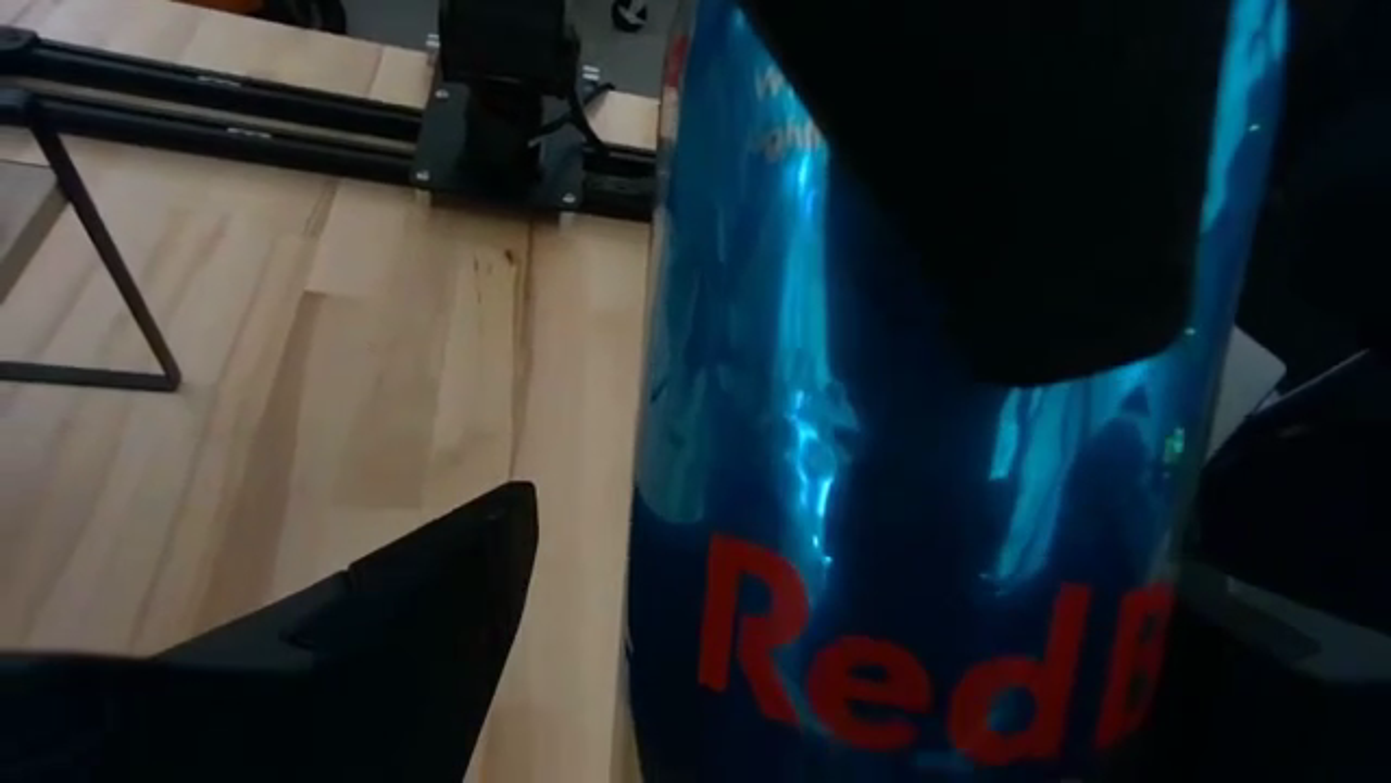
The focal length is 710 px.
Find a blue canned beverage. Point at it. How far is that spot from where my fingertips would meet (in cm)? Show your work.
Where the fingertips would meet: at (765, 520), depth ≈ 11.0 cm
Blue canned beverage: at (905, 520), depth ≈ 5.2 cm
Forward = object depth − fingertip depth = 5.2 − 11.0 = -5.8 cm
Right of the fingertips ≈ 0.5 cm
Down from the fingertips ≈ -1.0 cm
Distance = √(forward² + right² + down²) = √((-5.8)² + 0.5² + (-1.0)²) = 5.9 cm
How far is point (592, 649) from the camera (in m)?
0.373
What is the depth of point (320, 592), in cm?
7.0
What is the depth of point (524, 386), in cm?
45.9
